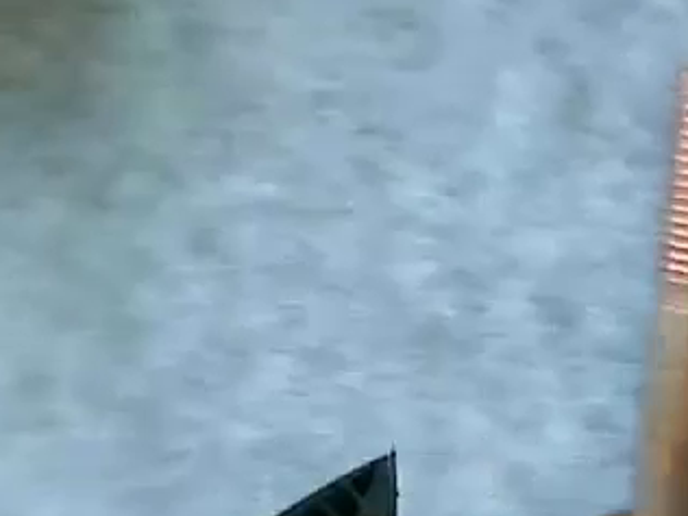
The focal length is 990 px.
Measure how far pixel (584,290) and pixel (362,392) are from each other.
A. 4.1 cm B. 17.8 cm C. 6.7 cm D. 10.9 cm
A
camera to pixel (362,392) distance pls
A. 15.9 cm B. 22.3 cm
A
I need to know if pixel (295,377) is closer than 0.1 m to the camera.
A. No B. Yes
A
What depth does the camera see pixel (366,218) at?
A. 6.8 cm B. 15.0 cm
B
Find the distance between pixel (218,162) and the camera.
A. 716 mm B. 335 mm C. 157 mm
C
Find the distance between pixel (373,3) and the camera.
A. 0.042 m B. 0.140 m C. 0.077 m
B
